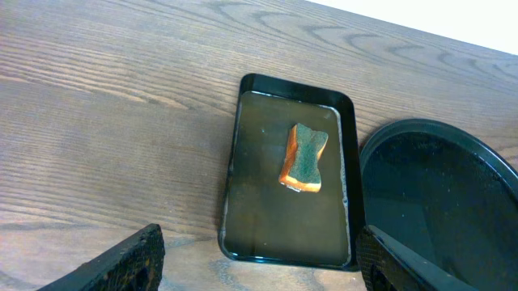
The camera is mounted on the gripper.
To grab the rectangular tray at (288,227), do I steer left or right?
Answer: right
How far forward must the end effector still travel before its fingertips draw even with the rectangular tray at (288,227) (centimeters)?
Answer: 19.5
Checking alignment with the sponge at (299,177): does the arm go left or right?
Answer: right
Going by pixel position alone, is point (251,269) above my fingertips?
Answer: no
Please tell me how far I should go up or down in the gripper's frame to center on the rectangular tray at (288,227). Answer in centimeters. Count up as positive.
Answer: -17.9
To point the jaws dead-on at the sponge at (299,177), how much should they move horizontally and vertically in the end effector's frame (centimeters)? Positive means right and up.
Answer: (5.3, -12.2)
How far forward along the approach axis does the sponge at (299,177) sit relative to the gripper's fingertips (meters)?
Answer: 0.230
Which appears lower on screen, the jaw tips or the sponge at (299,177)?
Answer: the jaw tips
